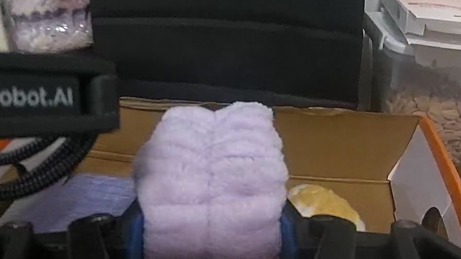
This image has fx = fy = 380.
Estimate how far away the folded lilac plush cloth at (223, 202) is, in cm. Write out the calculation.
Real size ≈ 4.5 cm
Endpoints: (140, 205), (285, 201)
Apparent size = sqrt((285 - 140)^2 + (205 - 201)^2) = 145 px
Distance = focal length * real size / apparent size = 380 * 4.5 / 145 = 11.8 cm
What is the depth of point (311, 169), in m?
0.314
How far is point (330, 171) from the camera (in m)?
0.311
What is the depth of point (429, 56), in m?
0.258
